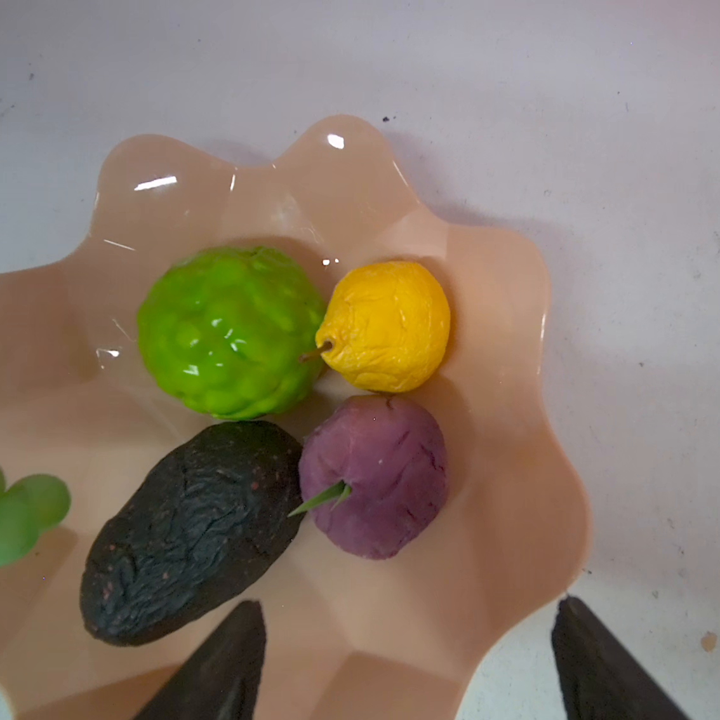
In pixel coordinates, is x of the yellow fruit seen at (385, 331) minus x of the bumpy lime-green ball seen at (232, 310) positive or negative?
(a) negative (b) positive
(b) positive

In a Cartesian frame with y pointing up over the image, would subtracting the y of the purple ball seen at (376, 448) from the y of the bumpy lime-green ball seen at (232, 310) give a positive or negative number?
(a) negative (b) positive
(b) positive

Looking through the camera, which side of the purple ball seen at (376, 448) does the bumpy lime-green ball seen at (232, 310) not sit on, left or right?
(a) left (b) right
(b) right

